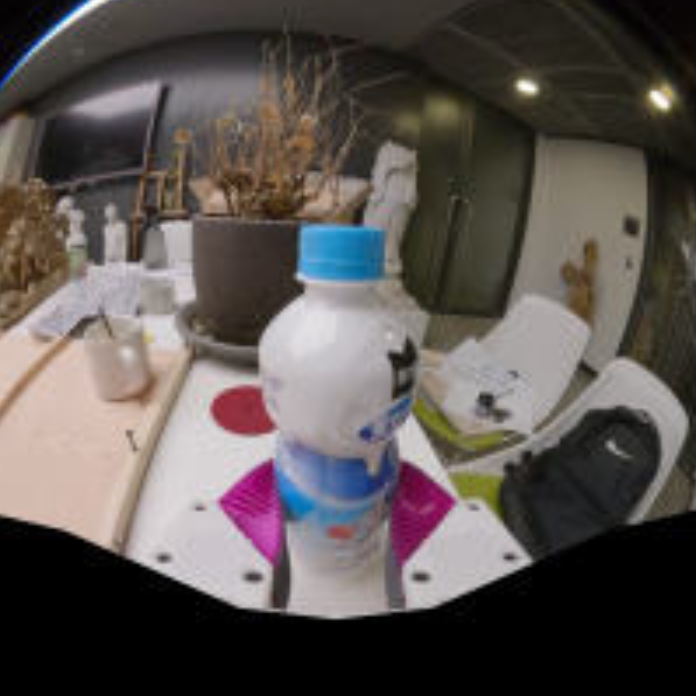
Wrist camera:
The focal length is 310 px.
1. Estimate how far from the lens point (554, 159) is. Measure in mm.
2495 mm
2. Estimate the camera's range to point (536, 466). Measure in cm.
57.7 cm
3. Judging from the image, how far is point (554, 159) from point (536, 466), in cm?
384.7 cm
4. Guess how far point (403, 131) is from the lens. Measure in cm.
233.8 cm
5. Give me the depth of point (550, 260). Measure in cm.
292.9 cm
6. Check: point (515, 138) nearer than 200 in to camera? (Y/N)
Y
